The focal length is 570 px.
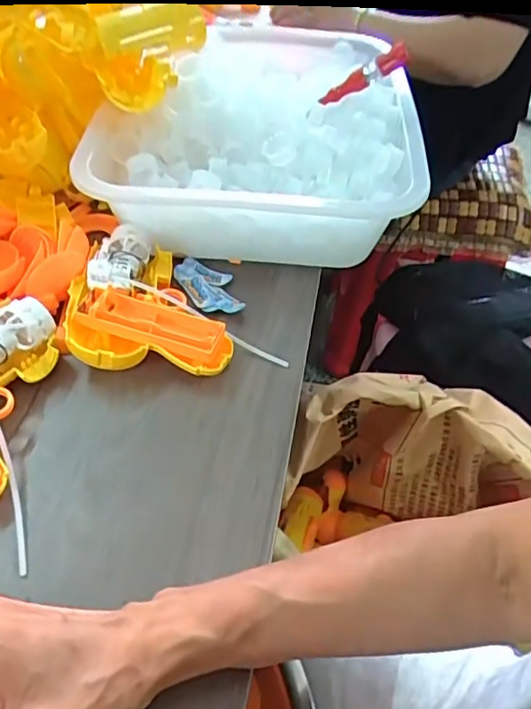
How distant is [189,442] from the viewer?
399 millimetres

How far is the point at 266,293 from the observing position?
495mm

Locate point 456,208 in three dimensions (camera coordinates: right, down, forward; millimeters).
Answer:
(344, -263, 1022)

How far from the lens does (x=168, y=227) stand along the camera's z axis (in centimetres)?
48.1

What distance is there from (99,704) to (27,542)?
0.138 metres

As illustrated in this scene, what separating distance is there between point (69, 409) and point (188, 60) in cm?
36.1

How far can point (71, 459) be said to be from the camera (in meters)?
0.389

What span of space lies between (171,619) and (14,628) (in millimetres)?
70

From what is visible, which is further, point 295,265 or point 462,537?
point 295,265

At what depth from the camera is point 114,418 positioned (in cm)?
40.9

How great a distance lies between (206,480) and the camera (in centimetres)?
38.5

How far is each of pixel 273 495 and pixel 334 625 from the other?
0.104 m

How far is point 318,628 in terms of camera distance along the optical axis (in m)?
0.292

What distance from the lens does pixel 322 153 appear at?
1.669ft

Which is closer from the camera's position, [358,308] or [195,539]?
[195,539]

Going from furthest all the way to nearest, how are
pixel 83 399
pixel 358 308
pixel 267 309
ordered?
pixel 358 308 → pixel 267 309 → pixel 83 399

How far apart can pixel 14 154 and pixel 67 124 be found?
8.3 cm

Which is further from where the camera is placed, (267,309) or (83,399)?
(267,309)

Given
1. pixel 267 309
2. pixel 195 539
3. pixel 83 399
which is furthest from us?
pixel 267 309

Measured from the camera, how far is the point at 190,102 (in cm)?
52.5

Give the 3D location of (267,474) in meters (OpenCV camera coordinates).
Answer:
(0.002, 0.083, 0.390)

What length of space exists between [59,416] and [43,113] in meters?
0.309

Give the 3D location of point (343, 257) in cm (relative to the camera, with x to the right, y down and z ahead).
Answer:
(6.9, -8.6, 50.1)
